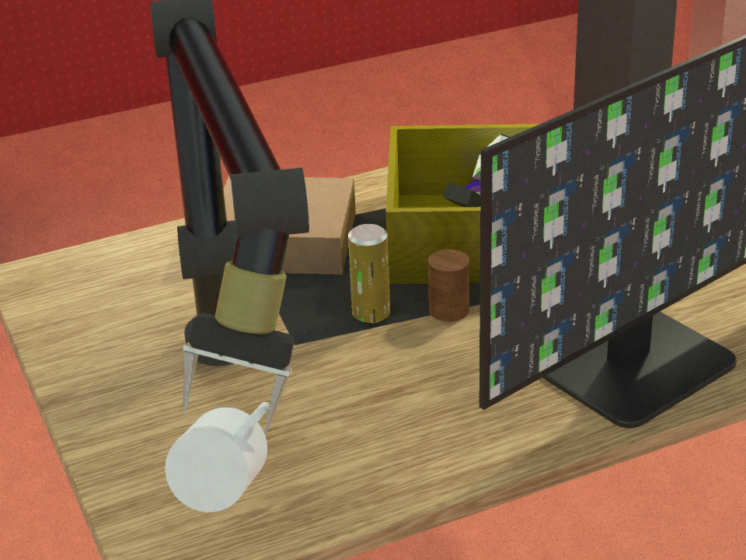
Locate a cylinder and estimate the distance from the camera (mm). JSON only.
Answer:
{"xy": [448, 285], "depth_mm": 1953}

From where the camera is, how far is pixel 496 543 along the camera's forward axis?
2.854 meters

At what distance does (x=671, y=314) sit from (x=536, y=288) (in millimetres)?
392

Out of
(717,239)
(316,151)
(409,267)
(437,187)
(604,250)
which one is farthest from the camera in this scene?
(316,151)

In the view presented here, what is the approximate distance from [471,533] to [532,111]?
1878mm

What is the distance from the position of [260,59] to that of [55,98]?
66.8 centimetres

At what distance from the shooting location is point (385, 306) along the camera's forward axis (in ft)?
6.493

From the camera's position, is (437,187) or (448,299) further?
(437,187)

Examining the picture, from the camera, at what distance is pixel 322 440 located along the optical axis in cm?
178.2

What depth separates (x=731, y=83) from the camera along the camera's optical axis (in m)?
1.742

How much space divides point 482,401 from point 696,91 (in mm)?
445

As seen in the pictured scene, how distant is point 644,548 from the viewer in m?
2.826

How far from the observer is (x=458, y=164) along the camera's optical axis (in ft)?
7.359

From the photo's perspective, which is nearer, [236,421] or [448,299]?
[236,421]

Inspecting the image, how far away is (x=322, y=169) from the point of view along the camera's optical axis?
4.165 metres

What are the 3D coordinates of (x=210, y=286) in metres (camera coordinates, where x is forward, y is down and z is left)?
(1.869, 0.009, 0.211)

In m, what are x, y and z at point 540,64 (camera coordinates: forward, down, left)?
(4.704, -0.702, -0.547)

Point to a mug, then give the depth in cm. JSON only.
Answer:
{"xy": [217, 458], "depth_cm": 151.9}

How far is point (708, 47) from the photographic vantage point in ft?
14.706
